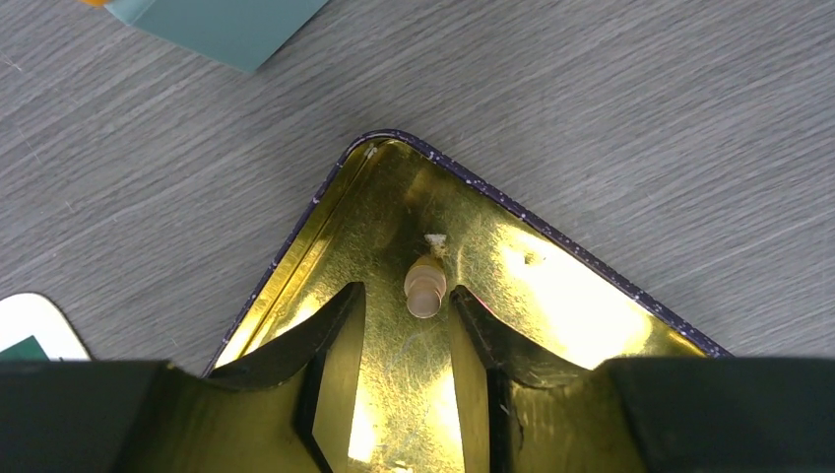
Right or left: which way to slide the gripper toward the gold tray at [561, 281]? Tell me briefly.
Answer: Should be right.
How far forward until the jaws are level with the gold tray at [561, 281]? Measure in cm. Tell me briefly.
Answer: Approximately 1.4 cm.
